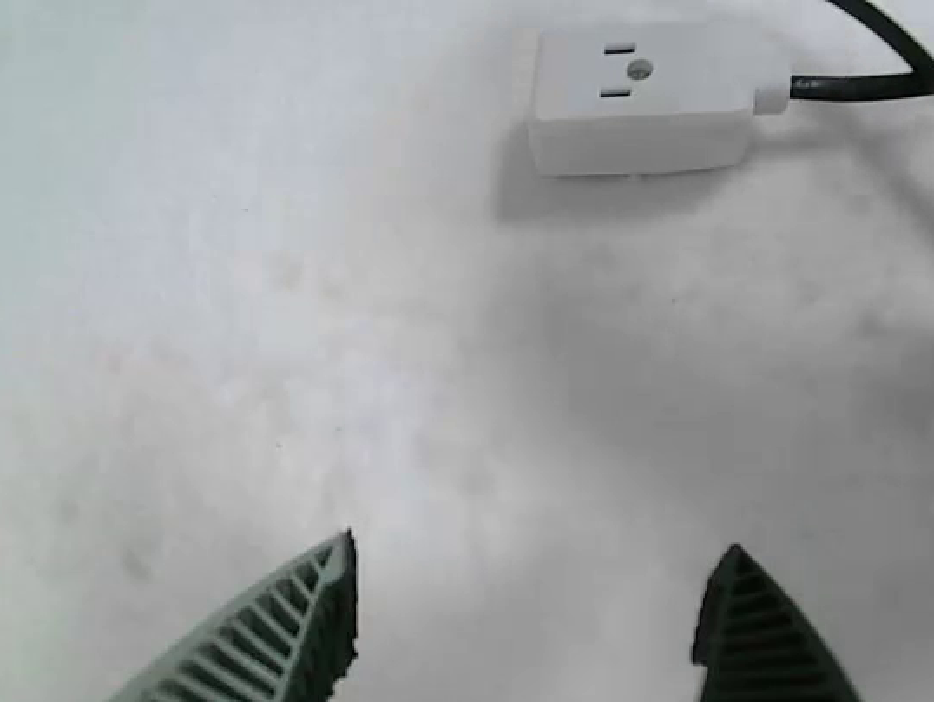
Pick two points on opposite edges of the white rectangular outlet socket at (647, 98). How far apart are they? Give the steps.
Actual size ~ 5.6 cm
Edge pixels: (531, 102), (788, 95)
Size in the image = sqrt((788 - 531)**2 + (102 - 95)**2) = 257 px
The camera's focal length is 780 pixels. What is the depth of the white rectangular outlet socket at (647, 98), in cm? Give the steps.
Distance from the camera = focal length * actual size / size in the image = 780 * 5.6 / 257 = 17.0 cm
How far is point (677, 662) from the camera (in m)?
0.154
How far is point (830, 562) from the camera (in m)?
0.152
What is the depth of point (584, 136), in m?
0.181
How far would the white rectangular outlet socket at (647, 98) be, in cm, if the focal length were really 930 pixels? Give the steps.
Distance from the camera = focal length * actual size / size in the image = 930 * 5.6 / 257 = 20.3 cm
